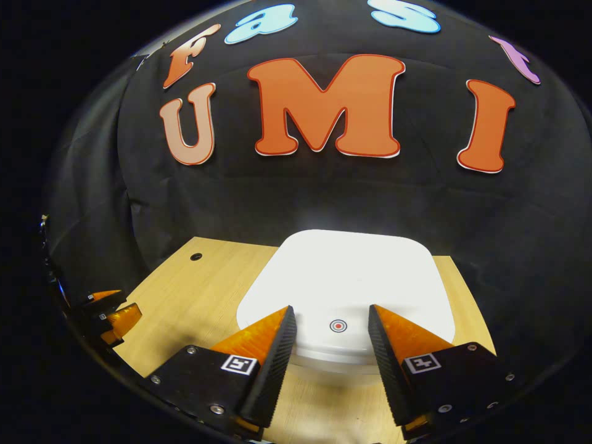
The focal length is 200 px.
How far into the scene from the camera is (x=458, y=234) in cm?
44.1

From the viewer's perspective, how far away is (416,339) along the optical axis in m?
0.076

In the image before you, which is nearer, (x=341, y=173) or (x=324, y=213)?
(x=341, y=173)

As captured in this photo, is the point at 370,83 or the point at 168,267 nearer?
the point at 370,83

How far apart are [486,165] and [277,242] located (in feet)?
2.303

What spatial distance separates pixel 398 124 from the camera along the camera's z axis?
1.057 ft

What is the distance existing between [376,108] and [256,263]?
619 millimetres

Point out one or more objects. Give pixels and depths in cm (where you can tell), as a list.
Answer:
- lid (352, 271)
- tabletop (192, 296): 52.6 cm

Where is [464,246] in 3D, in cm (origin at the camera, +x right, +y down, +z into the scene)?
(53.7, 8.9, 45.8)

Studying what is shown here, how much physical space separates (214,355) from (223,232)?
0.736 m

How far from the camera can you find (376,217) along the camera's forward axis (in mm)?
499

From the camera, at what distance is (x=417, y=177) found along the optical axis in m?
0.388

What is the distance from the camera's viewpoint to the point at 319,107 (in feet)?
1.148

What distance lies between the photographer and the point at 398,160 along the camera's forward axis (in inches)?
14.84

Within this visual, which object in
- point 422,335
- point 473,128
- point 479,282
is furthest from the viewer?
point 479,282

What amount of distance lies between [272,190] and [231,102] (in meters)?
0.303

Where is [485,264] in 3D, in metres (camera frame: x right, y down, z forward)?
(0.669, 0.172, 0.444)

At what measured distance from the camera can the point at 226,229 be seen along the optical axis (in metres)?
0.740
